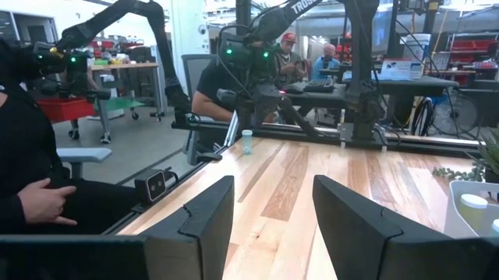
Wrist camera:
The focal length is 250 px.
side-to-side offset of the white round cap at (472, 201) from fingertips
Right: 27.2 cm.
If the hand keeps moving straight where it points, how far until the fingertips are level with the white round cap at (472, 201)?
17.8 cm.
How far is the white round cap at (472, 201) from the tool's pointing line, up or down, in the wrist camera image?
Down: 12.8 cm.
